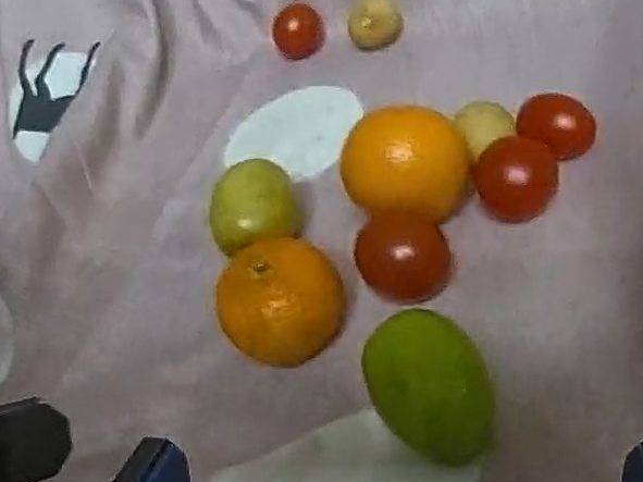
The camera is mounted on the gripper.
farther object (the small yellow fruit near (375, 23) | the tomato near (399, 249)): the small yellow fruit
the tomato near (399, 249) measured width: 32 mm
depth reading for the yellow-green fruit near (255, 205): 236 mm
